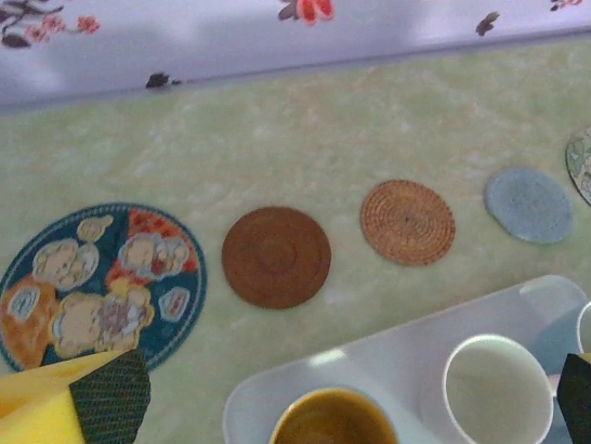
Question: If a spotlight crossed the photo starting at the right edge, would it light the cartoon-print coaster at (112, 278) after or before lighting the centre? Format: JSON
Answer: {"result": "after"}

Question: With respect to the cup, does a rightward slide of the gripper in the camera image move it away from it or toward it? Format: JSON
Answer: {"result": "toward it"}

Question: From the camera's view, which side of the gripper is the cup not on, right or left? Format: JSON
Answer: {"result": "left"}

